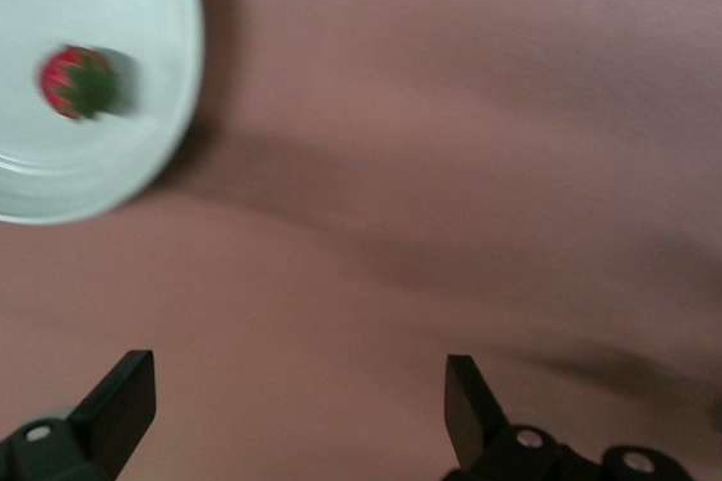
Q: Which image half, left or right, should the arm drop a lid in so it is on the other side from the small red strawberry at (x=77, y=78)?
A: right
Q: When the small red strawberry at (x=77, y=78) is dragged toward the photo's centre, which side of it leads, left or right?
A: right
